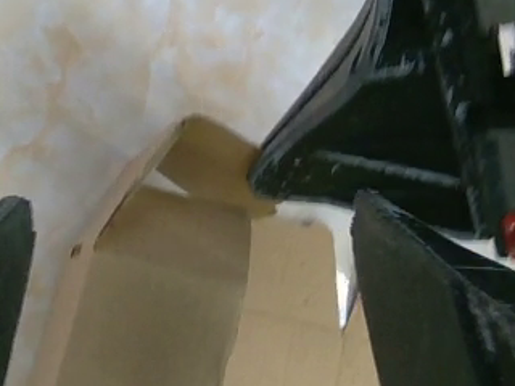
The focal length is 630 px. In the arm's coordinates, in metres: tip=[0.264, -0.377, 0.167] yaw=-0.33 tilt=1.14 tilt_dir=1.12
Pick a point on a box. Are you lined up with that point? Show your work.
Box: at (200, 385)
Going straight down, the gripper lands at: (148, 232)
Error right in the picture ≈ 0.014 m
Error up in the picture ≈ -0.045 m
Picture right, in the arm's axes = (cos(yaw), sin(yaw)) = (cos(-0.33), sin(-0.33)) = (0.946, -0.324)
Picture up, in the arm's axes = (-sin(yaw), cos(yaw)) = (0.324, 0.946)
Move = error right * picture right + error up * picture up = 0.014 * (0.946, -0.324) + (-0.045) * (0.324, 0.946) = (-0.001, -0.047) m
New position = tip + move = (0.264, -0.377) + (-0.001, -0.047) = (0.263, -0.424) m
Length of the move = sqrt((-0.001)^2 + (-0.047)^2) = 0.047 m
Lined up (within 0.02 m)? 0.047 >= 0.02, so no
